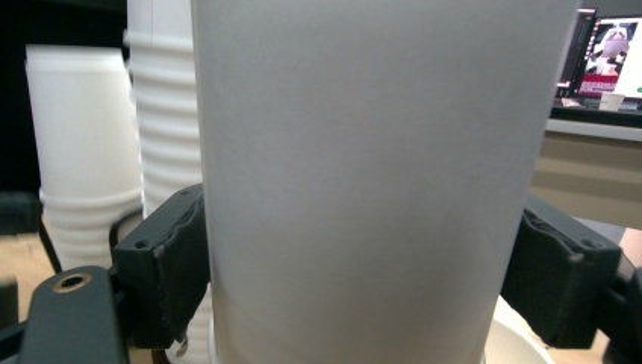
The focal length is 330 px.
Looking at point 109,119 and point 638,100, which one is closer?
point 109,119

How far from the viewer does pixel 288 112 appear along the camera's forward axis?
45 millimetres

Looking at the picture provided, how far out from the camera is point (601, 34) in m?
1.508

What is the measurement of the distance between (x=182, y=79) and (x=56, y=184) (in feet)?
0.498

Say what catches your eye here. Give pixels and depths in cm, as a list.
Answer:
- single upturned cup (379, 182): 4.7 cm

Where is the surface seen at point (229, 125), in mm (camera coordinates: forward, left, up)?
(51, 14, 9)

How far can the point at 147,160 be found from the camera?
0.677ft

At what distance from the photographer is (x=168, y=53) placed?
174 mm

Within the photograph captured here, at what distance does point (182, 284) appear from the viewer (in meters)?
0.072

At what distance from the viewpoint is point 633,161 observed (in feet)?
4.151

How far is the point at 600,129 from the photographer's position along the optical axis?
125.4cm

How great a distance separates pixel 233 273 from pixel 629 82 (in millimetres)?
2075

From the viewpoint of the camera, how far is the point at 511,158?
0.168 ft

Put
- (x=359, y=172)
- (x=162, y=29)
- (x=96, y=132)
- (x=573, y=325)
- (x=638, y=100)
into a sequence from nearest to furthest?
1. (x=359, y=172)
2. (x=573, y=325)
3. (x=162, y=29)
4. (x=96, y=132)
5. (x=638, y=100)

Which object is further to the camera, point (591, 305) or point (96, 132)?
point (96, 132)

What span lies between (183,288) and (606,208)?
1775 millimetres

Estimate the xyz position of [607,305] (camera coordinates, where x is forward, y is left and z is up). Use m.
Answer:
(0.063, -0.056, -0.024)

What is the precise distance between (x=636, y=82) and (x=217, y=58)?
6.801ft
